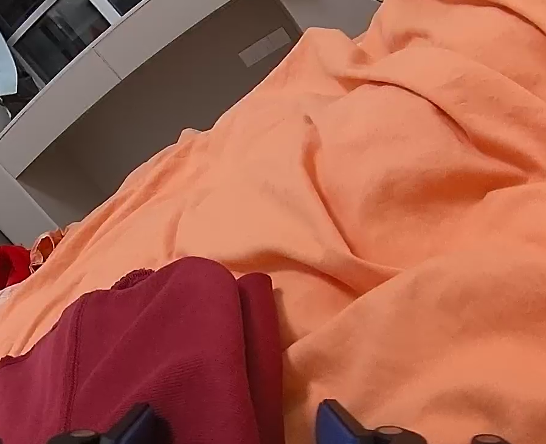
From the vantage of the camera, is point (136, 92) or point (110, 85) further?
point (136, 92)

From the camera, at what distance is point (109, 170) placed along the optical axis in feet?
8.138

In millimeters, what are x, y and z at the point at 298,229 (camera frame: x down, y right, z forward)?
(4, 14, 242)

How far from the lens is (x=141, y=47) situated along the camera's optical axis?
5.509 ft

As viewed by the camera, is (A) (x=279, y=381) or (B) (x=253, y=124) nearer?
(A) (x=279, y=381)

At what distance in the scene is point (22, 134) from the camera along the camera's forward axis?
5.994ft

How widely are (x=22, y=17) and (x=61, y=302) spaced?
2499 mm

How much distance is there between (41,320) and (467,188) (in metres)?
0.426

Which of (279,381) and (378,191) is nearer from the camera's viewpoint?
(279,381)

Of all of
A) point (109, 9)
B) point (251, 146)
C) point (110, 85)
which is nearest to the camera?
point (251, 146)

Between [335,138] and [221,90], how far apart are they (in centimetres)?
216.4

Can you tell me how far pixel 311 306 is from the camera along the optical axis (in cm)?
21.2

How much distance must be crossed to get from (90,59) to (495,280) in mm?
1899

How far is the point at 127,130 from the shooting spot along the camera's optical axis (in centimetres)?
238.0

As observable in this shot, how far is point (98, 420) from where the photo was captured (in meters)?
0.143

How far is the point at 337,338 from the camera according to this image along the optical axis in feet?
0.562

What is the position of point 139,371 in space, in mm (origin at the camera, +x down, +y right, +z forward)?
(52, -47, 148)

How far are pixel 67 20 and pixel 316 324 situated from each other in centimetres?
271.6

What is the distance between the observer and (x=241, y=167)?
1.313 ft

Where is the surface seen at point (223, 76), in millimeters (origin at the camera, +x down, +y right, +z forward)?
(-775, -245, 2280)

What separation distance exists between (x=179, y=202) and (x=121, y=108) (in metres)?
2.108

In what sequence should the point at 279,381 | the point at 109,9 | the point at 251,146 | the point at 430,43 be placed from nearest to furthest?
the point at 279,381 < the point at 430,43 < the point at 251,146 < the point at 109,9

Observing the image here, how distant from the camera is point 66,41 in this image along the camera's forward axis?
2334mm
